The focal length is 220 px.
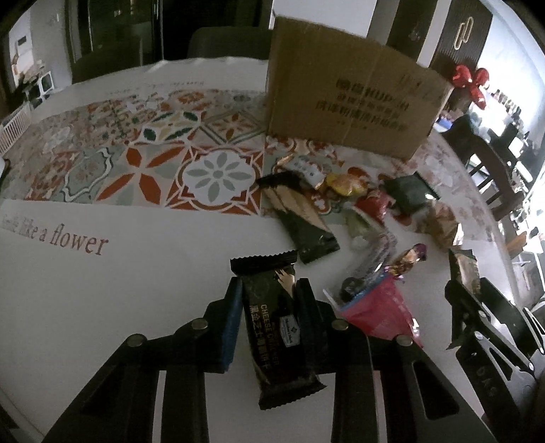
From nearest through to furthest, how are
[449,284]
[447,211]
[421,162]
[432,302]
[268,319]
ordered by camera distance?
[268,319]
[449,284]
[432,302]
[447,211]
[421,162]

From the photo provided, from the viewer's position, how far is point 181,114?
0.911 feet

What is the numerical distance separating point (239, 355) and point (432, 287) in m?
0.190

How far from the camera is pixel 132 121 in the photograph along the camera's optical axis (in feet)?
0.861

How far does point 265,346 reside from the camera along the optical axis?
0.304 feet

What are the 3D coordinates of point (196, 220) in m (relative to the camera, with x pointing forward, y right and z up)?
(0.177, -0.064, 0.001)

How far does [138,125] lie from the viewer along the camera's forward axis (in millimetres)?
255

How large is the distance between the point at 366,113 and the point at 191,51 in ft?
1.979

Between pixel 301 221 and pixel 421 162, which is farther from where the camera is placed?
pixel 421 162

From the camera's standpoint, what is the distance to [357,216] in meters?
0.186

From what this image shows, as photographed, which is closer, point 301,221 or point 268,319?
point 268,319

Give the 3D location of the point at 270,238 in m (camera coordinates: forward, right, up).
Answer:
(0.176, -0.002, -0.014)

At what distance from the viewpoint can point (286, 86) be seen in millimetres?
203

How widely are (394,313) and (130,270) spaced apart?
202 millimetres

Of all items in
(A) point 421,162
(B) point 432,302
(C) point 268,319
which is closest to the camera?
(C) point 268,319

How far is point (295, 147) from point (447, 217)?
0.653 ft

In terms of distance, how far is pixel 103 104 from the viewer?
0.307m

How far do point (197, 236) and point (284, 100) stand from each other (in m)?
0.172

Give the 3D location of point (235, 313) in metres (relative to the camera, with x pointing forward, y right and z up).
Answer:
(0.085, -0.015, -0.039)

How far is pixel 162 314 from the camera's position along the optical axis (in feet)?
0.422

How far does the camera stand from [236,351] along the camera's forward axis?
0.402 ft

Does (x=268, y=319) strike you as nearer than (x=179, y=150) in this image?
Yes
